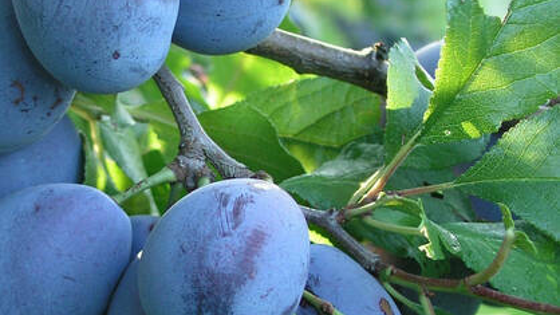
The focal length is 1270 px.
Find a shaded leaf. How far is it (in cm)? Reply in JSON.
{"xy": [523, 172], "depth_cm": 28.6}
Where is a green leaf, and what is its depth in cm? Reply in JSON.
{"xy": [499, 51], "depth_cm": 28.4}
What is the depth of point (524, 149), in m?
0.286
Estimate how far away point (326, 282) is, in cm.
27.8
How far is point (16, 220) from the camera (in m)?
0.280
